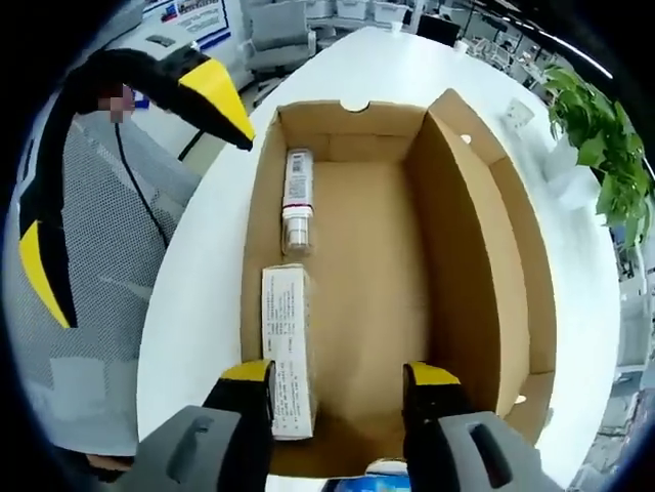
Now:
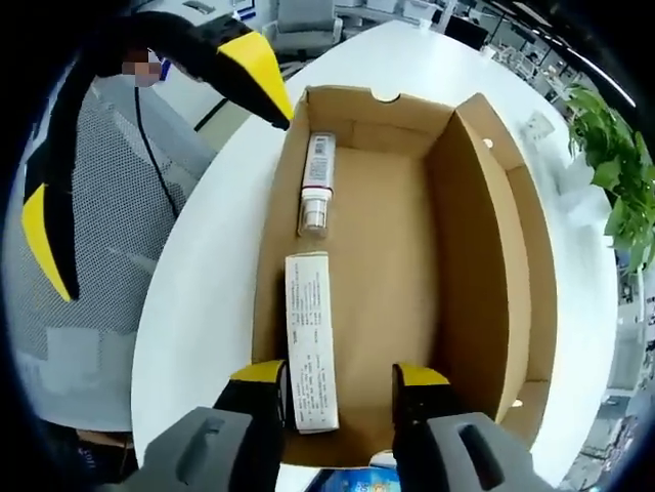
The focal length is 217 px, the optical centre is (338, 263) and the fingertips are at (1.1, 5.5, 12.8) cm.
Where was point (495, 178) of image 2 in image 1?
[476, 174]
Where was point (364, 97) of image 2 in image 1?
[335, 110]
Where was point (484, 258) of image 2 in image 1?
[469, 256]
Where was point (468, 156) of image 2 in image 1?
[443, 154]
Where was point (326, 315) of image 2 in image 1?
[300, 324]
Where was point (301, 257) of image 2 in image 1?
[277, 270]
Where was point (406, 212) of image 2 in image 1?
[389, 219]
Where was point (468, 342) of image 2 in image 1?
[461, 340]
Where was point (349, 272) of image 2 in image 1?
[335, 284]
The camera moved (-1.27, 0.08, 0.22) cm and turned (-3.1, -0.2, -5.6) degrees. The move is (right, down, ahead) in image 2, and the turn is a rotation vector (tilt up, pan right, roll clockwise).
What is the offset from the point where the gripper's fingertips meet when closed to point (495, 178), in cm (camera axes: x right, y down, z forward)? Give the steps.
Same point in image 1: (476, 174)
Lens distortion: too large to triangulate
Depth: about 16.3 cm
Right of the camera: about 15.8 cm
Down from the camera: about -8.5 cm
Offset = (right, down, depth) - fingertips = (15.8, -8.5, 16.3) - (1.1, 5.5, 12.8) = (14.7, -14.0, 3.5) cm
Between the fingers? no
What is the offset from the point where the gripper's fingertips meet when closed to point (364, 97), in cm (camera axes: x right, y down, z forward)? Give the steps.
Same point in image 1: (335, 110)
Lens distortion: too large to triangulate
Depth: about 16.3 cm
Right of the camera: about 2.5 cm
Down from the camera: about -16.0 cm
Offset = (right, down, depth) - fingertips = (2.5, -16.0, 16.3) - (1.1, 5.5, 12.8) = (1.4, -21.5, 3.5) cm
Between the fingers? no
